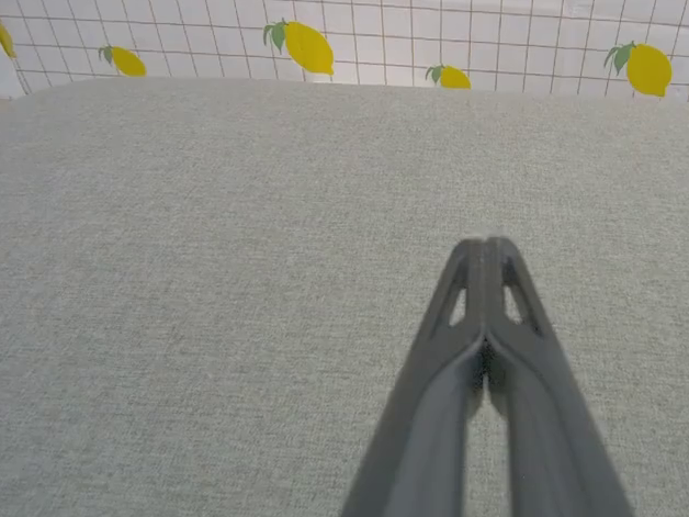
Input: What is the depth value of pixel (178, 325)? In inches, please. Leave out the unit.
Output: 9.7
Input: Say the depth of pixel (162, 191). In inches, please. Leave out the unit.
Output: 12.7
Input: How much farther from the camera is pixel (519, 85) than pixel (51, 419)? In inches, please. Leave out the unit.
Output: 25.9
